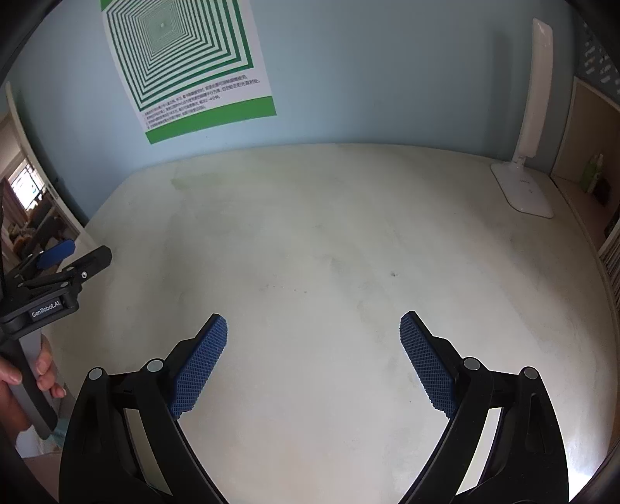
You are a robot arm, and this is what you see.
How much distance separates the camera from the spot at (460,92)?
The estimated depth of the spot at (460,92) from the camera is 31.8 centimetres.
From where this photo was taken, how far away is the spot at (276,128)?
Relative to the camera, the spot at (276,128) sits at a depth of 48.0 centimetres.
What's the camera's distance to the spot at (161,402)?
The camera sees the spot at (161,402) at a depth of 5.4 centimetres.
